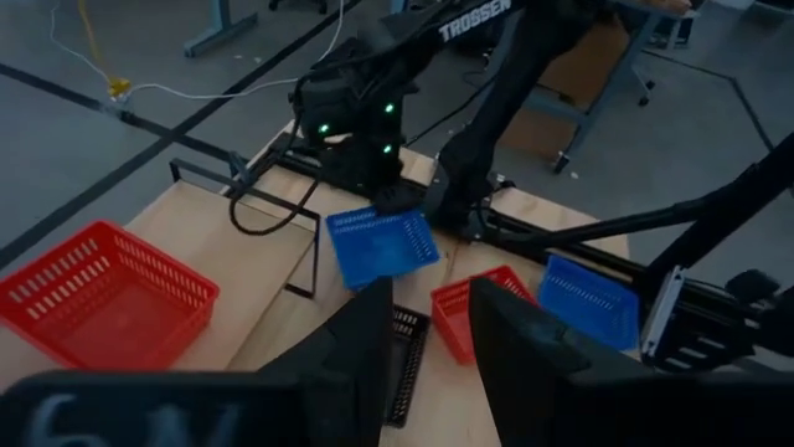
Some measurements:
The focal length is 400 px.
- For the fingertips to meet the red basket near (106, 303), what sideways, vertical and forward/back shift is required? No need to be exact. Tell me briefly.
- 300 mm left, 149 mm down and 245 mm forward, gripper frame.
